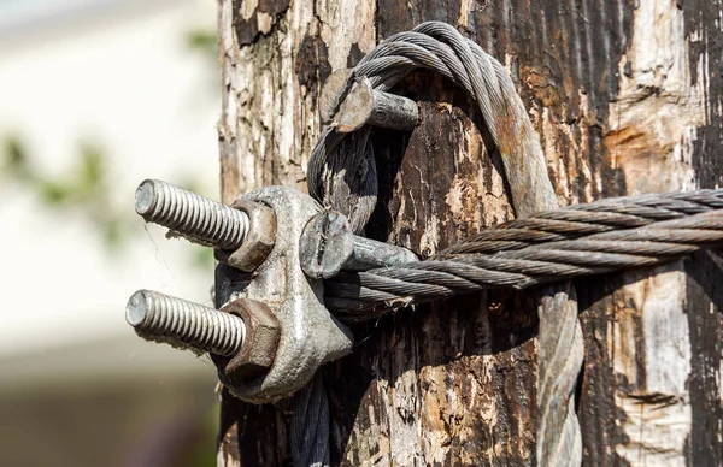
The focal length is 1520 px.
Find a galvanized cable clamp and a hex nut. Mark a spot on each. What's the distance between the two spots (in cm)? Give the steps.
Galvanized cable clamp: pixel (266, 291), depth: about 37.8 cm
Hex nut: pixel (252, 342), depth: about 37.0 cm
Difference in the image plane: about 1.2 cm
Depth difference = 37.8 - 37.0 = 0.8 cm
Total distance = sqrt(difference in the image plane^2 + depth difference^2) = sqrt(1.2^2 + 0.8^2) = 1.4 cm
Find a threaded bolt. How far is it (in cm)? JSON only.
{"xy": [184, 324], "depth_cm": 35.7}
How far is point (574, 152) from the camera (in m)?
0.353
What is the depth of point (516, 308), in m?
0.358
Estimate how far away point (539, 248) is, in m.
0.347
